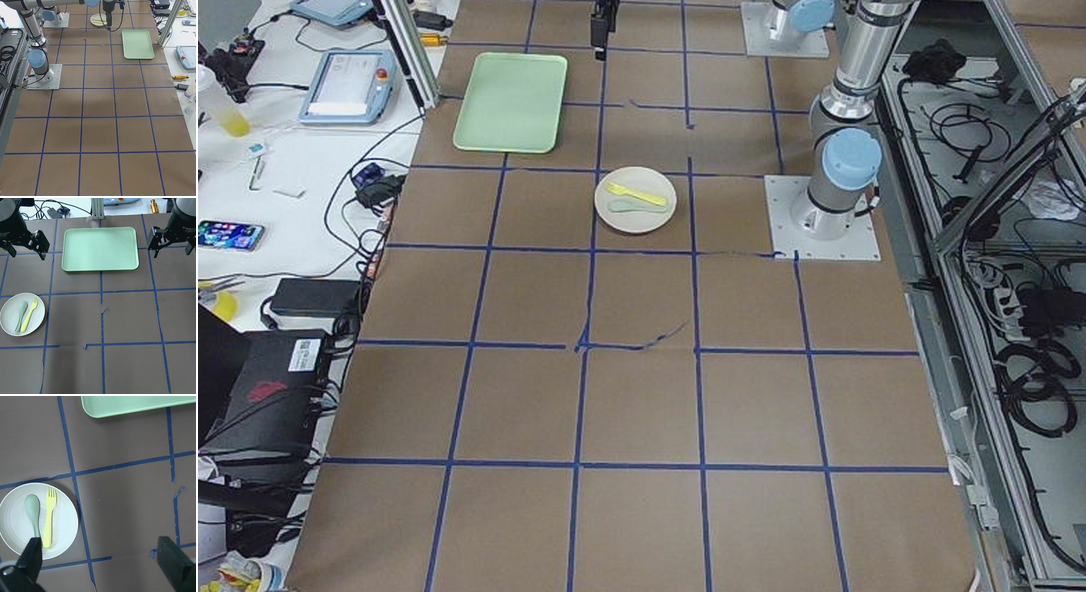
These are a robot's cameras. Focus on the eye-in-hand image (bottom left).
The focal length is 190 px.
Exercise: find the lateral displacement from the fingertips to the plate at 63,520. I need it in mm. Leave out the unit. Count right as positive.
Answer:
-74
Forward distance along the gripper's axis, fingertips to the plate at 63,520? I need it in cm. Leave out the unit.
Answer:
32.3
